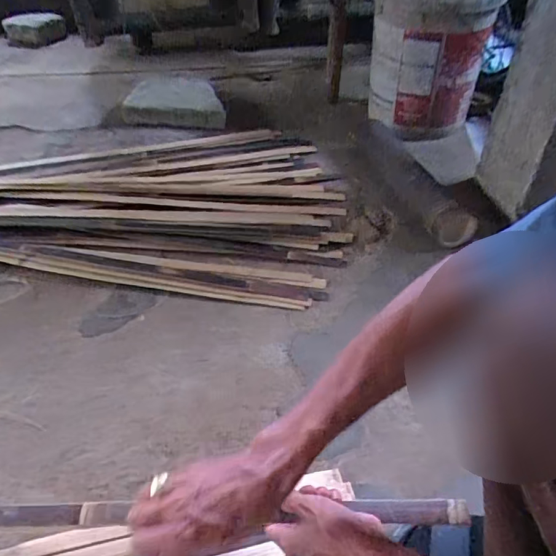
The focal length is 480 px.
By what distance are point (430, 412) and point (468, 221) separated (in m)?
0.44

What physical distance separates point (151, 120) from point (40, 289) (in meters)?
0.66

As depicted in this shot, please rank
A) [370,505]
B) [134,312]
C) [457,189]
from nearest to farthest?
[370,505] < [134,312] < [457,189]

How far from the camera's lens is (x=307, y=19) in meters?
1.82

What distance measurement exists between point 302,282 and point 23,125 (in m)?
1.03

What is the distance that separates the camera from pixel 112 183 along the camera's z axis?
107.2cm

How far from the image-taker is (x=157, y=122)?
133.8 centimetres

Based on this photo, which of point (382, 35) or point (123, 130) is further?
point (123, 130)

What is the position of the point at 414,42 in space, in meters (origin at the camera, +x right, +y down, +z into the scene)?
(0.302, -0.518, 1.055)

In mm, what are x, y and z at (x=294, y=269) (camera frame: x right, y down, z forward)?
(31, -17, 920)

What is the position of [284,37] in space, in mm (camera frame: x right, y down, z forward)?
(24, -896, 1780)

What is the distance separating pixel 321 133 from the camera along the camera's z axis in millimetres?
1414

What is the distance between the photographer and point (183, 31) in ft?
5.58

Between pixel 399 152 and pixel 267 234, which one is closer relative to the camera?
pixel 267 234

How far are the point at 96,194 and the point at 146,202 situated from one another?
0.11 meters

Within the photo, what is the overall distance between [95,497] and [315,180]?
793 mm

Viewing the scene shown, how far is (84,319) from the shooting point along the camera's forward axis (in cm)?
84.9

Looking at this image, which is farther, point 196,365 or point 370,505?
point 196,365

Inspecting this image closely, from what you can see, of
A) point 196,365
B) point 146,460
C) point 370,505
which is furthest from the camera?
point 196,365

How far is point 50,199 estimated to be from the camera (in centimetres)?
104.1

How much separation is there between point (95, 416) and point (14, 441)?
111 mm

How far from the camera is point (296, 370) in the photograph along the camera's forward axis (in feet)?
2.48

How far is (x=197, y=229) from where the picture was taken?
987 mm
